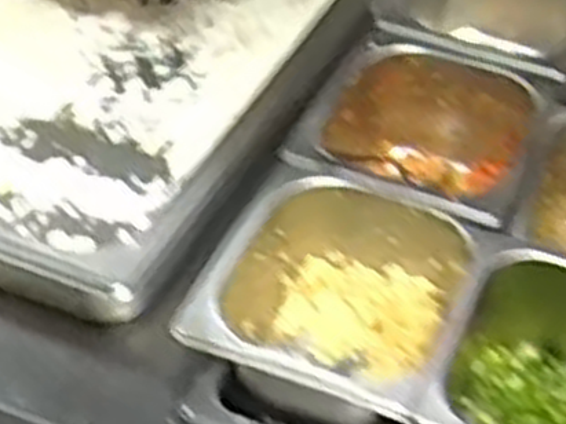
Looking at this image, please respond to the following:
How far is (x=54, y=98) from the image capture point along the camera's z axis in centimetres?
97.2

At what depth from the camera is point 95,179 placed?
2.938 feet

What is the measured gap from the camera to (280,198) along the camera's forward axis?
0.746 meters

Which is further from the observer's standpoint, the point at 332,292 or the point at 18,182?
the point at 18,182

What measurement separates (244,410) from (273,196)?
14.6cm

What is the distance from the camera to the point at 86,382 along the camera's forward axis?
29.99 inches

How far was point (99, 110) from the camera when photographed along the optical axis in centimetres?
96.3

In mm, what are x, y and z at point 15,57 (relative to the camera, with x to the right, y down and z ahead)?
(-235, -137, 990)

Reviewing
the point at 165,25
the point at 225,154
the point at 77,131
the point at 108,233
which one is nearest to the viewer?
the point at 225,154

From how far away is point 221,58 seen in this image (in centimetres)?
99.7

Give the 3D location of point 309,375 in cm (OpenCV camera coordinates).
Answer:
(1.5, 9.5, 63.4)

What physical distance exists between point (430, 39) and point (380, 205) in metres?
0.188

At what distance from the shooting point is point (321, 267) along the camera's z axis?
0.792 metres

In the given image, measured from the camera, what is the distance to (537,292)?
70.1 centimetres

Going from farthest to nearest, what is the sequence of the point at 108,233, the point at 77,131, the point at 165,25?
the point at 165,25
the point at 77,131
the point at 108,233

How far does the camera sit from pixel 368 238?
77.1 centimetres

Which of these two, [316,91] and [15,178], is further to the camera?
[15,178]

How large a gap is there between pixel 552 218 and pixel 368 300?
0.181 meters

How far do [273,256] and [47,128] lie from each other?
28.9cm

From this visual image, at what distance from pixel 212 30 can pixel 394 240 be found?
353 millimetres

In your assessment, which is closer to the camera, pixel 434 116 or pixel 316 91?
pixel 316 91

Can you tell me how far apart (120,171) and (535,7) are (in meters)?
0.404

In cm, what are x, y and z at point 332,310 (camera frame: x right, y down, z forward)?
(3.6, 7.1, 78.6)
